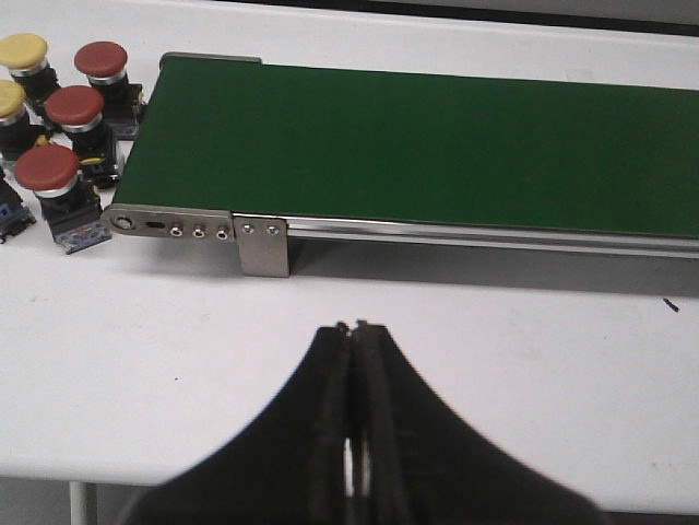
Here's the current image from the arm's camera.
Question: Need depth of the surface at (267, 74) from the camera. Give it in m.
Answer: About 0.417m

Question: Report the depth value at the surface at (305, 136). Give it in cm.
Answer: About 38.0cm

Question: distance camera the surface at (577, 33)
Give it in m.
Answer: About 0.593m

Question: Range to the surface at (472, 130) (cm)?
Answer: About 39.3cm

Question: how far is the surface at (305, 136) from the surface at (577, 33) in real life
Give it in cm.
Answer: About 38.4cm

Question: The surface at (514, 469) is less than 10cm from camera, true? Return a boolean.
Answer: True

